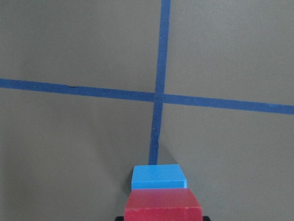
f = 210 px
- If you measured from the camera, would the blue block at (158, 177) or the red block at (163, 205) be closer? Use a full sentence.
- Of the blue block at (158, 177) and the red block at (163, 205), the shallower in depth is the red block.
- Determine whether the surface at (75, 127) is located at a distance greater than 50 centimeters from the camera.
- no
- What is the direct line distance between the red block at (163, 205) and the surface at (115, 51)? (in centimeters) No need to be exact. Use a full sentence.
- The estimated distance from the surface at (115, 51) to the red block at (163, 205) is 16 centimeters.
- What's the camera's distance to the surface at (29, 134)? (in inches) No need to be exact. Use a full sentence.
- The distance from the camera to the surface at (29, 134) is 9 inches.
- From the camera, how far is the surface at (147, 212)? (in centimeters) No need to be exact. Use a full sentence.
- From the viewpoint of this photo, the surface at (147, 212) is 14 centimeters away.
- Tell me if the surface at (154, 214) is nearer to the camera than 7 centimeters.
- no
